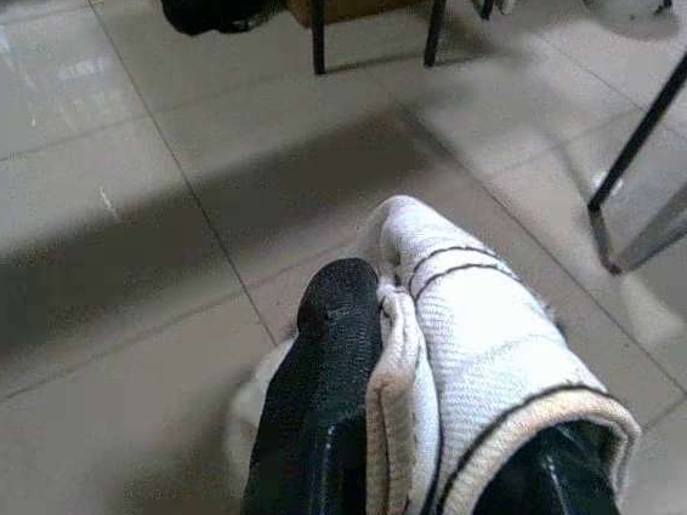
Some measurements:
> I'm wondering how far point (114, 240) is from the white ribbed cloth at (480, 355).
about 966 mm
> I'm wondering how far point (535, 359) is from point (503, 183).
about 1045 mm
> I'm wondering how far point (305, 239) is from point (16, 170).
about 608 mm
